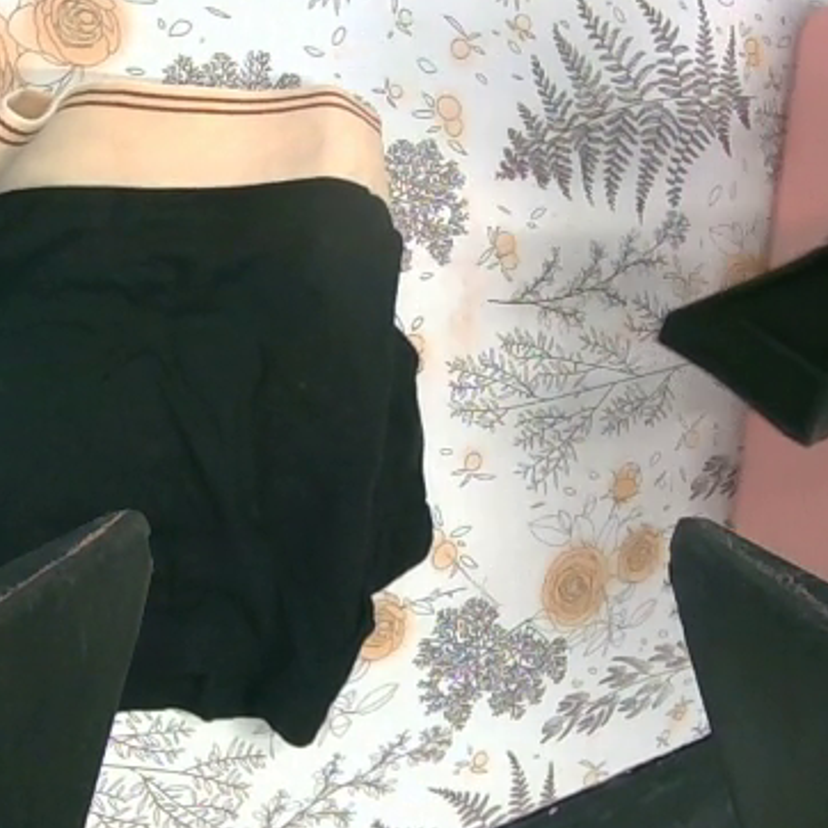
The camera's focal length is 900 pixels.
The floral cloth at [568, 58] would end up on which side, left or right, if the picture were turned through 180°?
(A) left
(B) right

(A)

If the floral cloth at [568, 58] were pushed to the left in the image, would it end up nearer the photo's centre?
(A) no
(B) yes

(B)

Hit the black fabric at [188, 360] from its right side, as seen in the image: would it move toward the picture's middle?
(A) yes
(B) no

(B)

